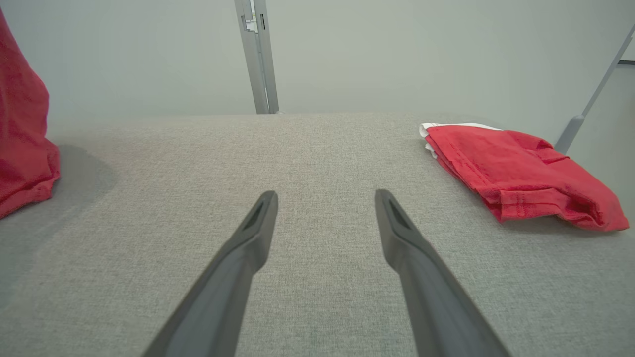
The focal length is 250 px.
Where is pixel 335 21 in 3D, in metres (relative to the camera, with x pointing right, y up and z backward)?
(0.046, 0.378, -0.584)

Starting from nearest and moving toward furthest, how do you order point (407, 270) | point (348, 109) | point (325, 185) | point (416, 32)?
point (407, 270)
point (325, 185)
point (416, 32)
point (348, 109)

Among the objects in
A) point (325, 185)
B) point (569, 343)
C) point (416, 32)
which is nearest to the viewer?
point (569, 343)

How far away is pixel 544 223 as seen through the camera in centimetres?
22.8

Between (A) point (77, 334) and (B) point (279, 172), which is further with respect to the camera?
(B) point (279, 172)

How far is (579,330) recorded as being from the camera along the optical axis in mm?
158

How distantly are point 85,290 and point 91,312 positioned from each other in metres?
0.023

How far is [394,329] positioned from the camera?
162mm

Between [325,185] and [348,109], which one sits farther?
[348,109]

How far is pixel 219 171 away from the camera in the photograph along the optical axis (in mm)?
286

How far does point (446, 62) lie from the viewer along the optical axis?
63.0 centimetres

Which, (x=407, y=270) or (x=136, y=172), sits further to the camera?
(x=136, y=172)

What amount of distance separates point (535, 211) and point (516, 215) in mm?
14

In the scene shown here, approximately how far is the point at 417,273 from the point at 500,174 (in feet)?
0.735

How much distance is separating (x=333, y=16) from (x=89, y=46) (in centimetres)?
64.4

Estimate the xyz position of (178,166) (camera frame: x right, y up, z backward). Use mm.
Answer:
(-169, 13, -296)

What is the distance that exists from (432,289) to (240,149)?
29.7cm

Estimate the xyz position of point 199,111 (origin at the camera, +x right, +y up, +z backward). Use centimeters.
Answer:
(-34.9, 19.5, -72.0)

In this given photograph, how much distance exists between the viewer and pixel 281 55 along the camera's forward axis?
0.634 m

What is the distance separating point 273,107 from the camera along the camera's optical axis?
0.719 m

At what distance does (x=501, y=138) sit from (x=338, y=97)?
19.09 inches

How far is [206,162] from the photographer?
302mm

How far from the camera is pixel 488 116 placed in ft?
2.354
